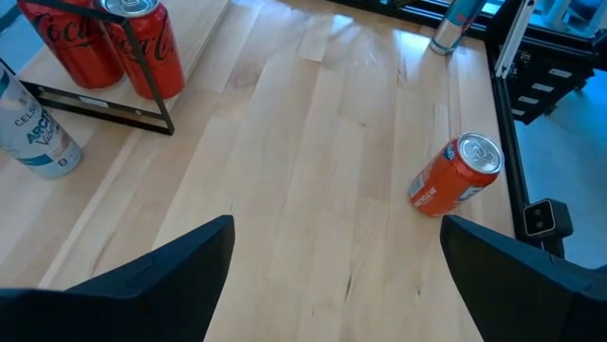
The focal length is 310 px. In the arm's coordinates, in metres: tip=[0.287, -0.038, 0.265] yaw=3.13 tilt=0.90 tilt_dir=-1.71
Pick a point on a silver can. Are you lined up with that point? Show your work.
Silver can: at (36, 142)
Spot straight below the gripper: (277, 317)
Gap right in the picture ≈ -0.272 m
Gap up in the picture ≈ 0.157 m
Picture right, in the arm's axes = (cos(yaw), sin(yaw)) = (cos(3.13), sin(3.13)) = (-1.000, 0.012)
Picture up, in the arm's axes = (-sin(yaw), cos(yaw)) = (-0.012, -1.000)
Move = gap right * picture right + gap up * picture up = -0.272 * (-1.000, 0.012) + 0.157 * (-0.012, -1.000) = (0.270, -0.160) m
New position = tip + move = (0.287, -0.038) + (0.270, -0.160) = (0.557, -0.198) m
Distance to move = sqrt(0.270^2 + (-0.160)^2) = 0.314 m
Lined up (within 0.02 m)? 0.314 >= 0.02, so no
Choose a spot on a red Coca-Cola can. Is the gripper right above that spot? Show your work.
Red Coca-Cola can: at (72, 33)
Spot straight below the gripper: (277, 317)
Gap right in the picture ≈ -0.242 m
Gap up in the picture ≈ 0.255 m
Picture right, in the arm's axes = (cos(yaw), sin(yaw)) = (cos(3.13), sin(3.13)) = (-1.000, 0.012)
Picture up, in the arm's axes = (-sin(yaw), cos(yaw)) = (-0.012, -1.000)
Move = gap right * picture right + gap up * picture up = -0.242 * (-1.000, 0.012) + 0.255 * (-0.012, -1.000) = (0.239, -0.258) m
New position = tip + move = (0.287, -0.038) + (0.239, -0.258) = (0.526, -0.296) m
Distance to move = sqrt(0.239^2 + (-0.258)^2) = 0.352 m
Lined up (within 0.02 m)? 0.352 >= 0.02, so no
